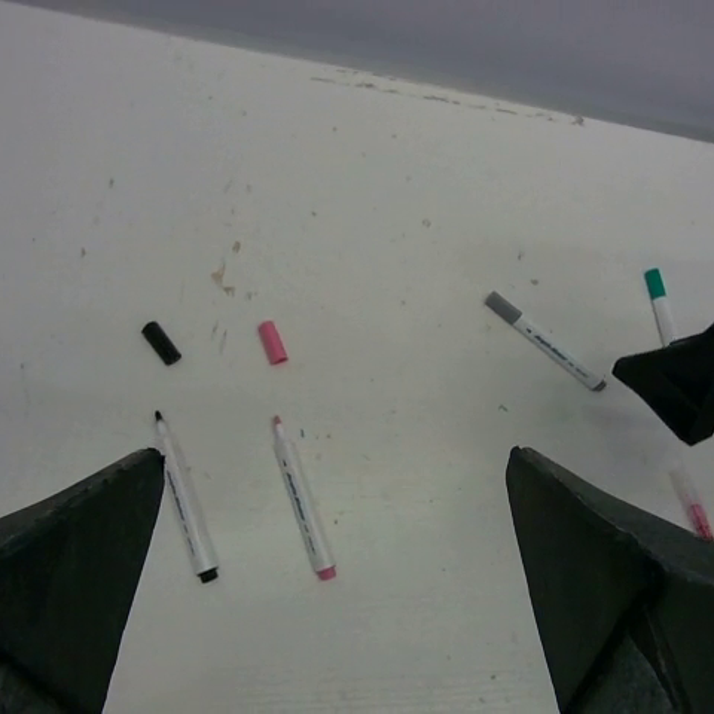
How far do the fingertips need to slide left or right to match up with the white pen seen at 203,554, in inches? 3.7 inches left, approximately.
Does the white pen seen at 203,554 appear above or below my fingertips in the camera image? In the camera image, the white pen seen at 203,554 is below the fingertips.
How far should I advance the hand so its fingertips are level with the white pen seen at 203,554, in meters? The white pen seen at 203,554: 0.065 meters.
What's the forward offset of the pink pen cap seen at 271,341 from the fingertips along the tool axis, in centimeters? Approx. 20.6 centimeters.
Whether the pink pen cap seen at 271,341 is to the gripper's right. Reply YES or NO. NO
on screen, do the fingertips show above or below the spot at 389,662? The fingertips appear above the spot at 389,662 in the 2D image.
